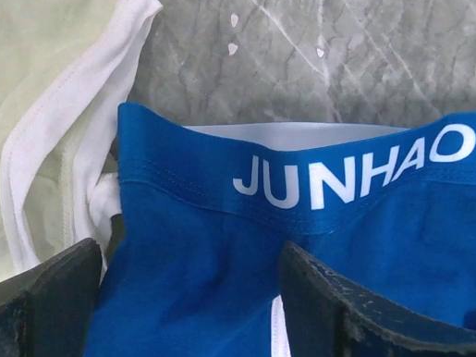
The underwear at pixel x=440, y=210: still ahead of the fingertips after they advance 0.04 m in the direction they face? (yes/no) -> No
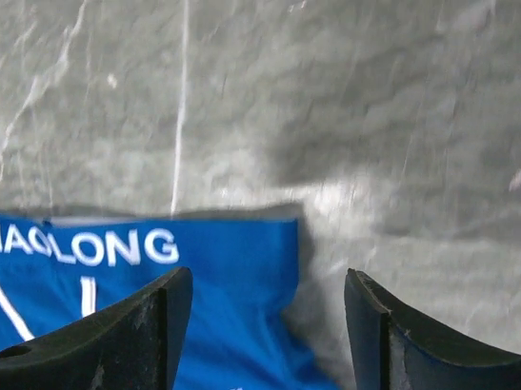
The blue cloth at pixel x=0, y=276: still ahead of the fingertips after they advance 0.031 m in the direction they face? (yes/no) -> Yes
